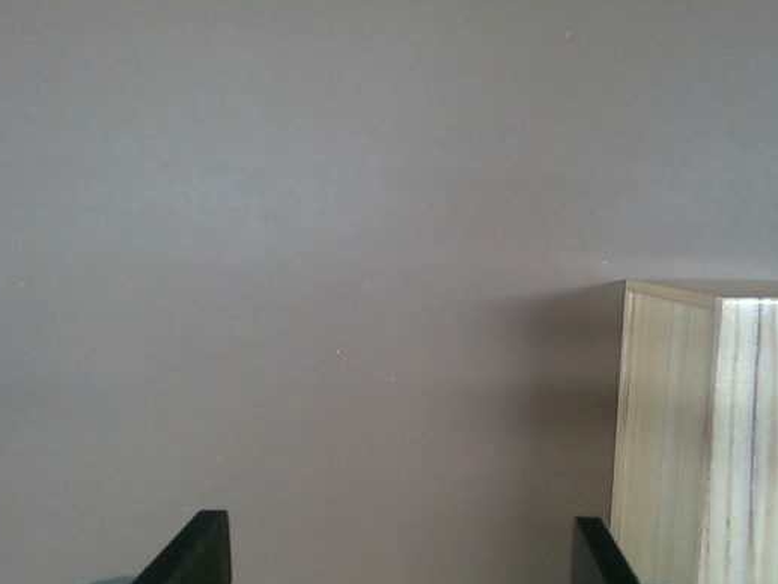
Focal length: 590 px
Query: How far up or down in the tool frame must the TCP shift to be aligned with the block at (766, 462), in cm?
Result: down by 6 cm
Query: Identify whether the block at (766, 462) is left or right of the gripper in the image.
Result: right
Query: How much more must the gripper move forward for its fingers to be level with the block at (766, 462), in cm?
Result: around 27 cm
